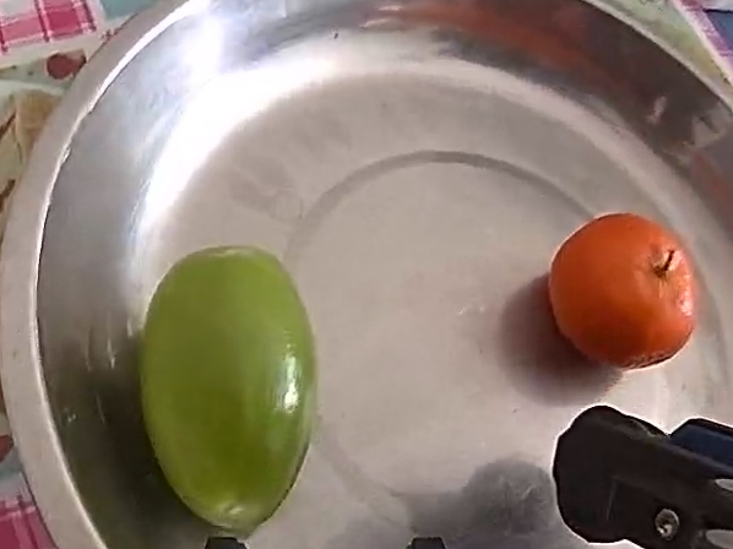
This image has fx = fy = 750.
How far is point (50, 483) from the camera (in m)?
0.126
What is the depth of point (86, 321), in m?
0.154
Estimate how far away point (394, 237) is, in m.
0.198
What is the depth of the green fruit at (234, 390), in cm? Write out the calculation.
Physical size ≈ 3.4 cm
Opposite edges: (140, 390), (315, 390)
Apparent size = 315 - 140 = 175 px
Distance = focal length * physical size / apparent size = 750 * 3.4 / 175 = 14.6 cm
